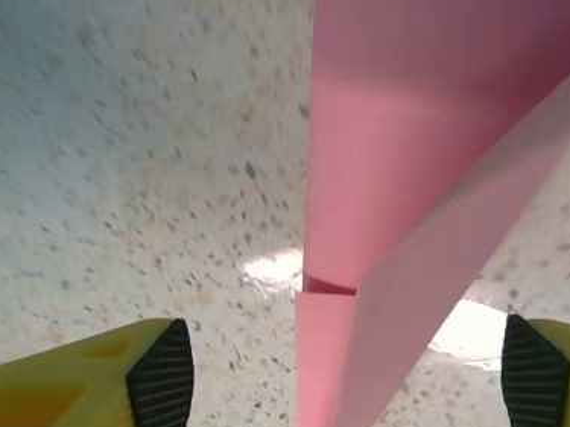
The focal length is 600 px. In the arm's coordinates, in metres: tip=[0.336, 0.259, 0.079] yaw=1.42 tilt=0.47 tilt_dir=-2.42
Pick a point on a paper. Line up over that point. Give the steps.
Paper: at (475, 34)
Where the gripper would land: (439, 222)
Offset right in the image ≈ 0.008 m
Offset up in the image ≈ 0.048 m
Image right, in the arm's axes = (cos(yaw), sin(yaw)) = (cos(1.42), sin(1.42)) = (0.150, 0.989)
Image up, in the arm's axes = (-sin(yaw), cos(yaw)) = (-0.989, 0.150)
Move = offset right × image right + offset up × image up = 0.008 × (0.150, 0.989) + 0.048 × (-0.989, 0.150) = (-0.046, 0.015) m
New position = tip + move = (0.336, 0.259) + (-0.046, 0.015) = (0.290, 0.274) m
Distance to move = √((-0.046)² + 0.015²) = 0.048 m
Lined up before moving (within 0.02 m)? 0.048 ≥ 0.02, so no
